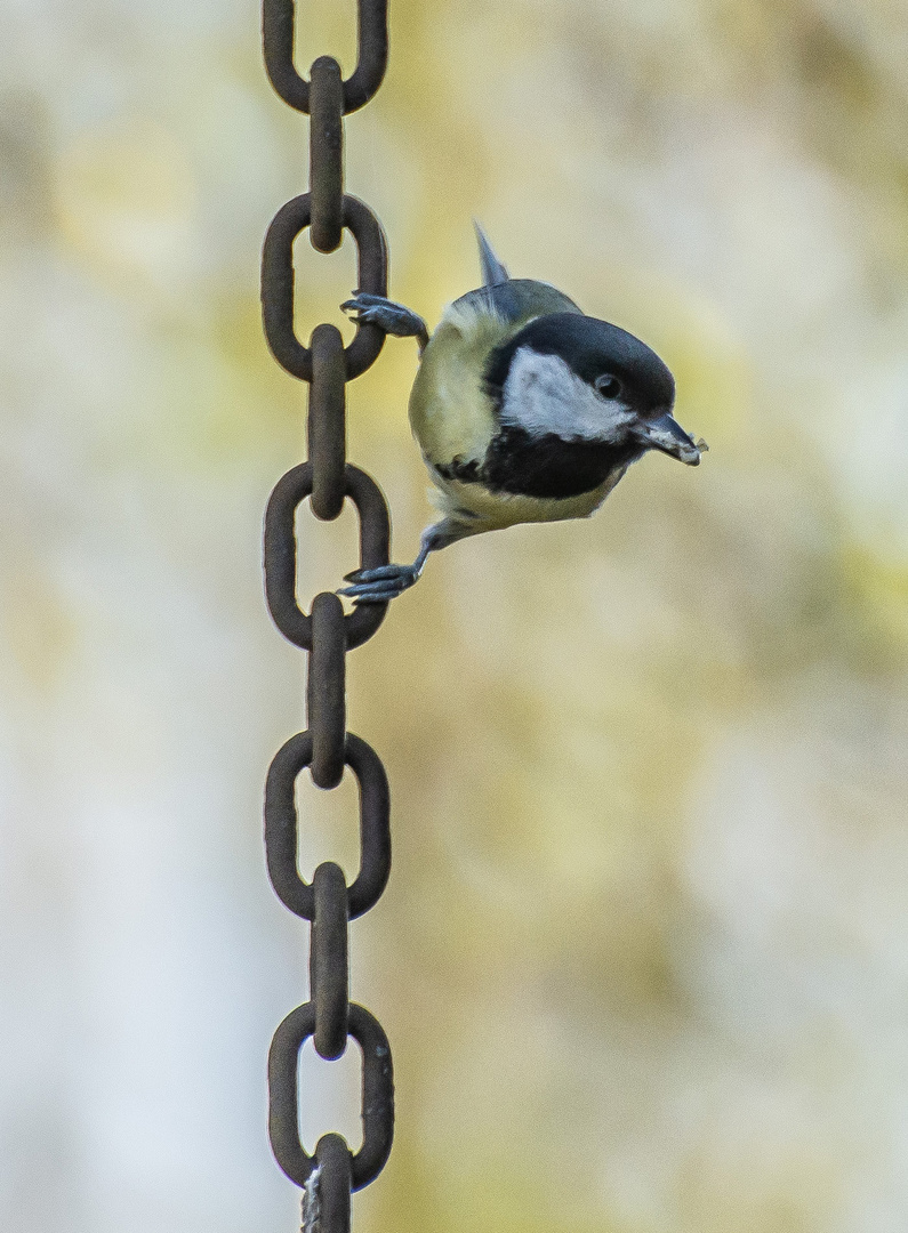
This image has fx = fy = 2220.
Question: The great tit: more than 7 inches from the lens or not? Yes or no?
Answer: Yes.

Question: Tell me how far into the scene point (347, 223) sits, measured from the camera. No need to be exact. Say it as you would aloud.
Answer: Eleven inches.

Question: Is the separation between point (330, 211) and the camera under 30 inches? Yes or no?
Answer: Yes.

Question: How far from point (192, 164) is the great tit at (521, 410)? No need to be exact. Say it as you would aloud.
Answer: Six inches.

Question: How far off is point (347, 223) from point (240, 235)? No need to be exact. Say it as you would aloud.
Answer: Eight inches.

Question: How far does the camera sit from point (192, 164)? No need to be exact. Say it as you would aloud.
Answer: Twenty inches.

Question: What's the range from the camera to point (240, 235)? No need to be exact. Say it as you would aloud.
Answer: Nineteen inches.

